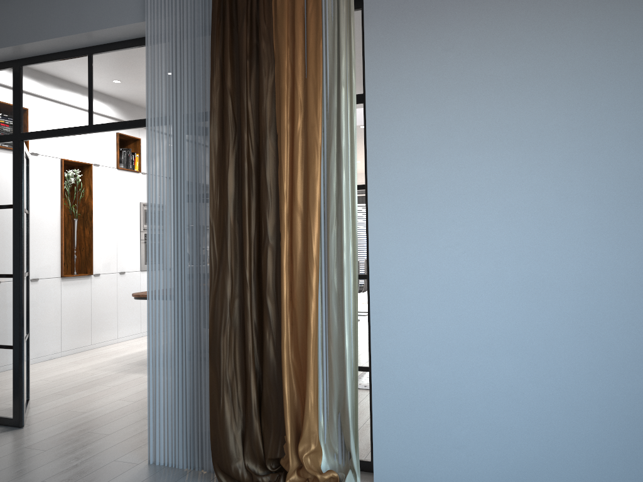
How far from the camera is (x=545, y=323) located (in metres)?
2.64

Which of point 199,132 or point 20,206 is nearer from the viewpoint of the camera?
point 199,132

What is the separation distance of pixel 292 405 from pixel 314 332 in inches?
16.6

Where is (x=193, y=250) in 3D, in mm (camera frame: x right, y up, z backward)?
(-747, -142, -3254)

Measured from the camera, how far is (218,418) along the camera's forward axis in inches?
116

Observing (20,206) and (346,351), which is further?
(20,206)

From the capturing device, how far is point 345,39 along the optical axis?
2.94m

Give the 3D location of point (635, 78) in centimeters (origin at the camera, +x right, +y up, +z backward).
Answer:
(143, 67, -253)

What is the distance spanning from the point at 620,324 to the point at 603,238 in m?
0.40

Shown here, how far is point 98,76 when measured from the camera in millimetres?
3870

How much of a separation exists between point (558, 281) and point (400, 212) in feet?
2.70

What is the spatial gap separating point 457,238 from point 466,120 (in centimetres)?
59

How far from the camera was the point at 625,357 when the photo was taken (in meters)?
2.52

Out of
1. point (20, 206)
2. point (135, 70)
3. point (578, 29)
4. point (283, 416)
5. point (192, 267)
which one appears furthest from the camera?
point (20, 206)

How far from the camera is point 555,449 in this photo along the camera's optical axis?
8.56ft

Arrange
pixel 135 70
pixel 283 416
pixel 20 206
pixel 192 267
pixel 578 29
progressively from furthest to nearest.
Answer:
pixel 20 206
pixel 135 70
pixel 192 267
pixel 283 416
pixel 578 29

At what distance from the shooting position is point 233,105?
311 centimetres

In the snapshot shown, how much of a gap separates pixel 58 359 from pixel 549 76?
6.10m

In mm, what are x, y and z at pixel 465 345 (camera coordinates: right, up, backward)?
(715, -591, -2762)

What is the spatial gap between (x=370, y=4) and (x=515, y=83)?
89 centimetres

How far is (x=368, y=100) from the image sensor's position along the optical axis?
297cm

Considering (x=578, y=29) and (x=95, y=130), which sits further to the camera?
(x=95, y=130)

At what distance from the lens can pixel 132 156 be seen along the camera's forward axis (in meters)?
8.02
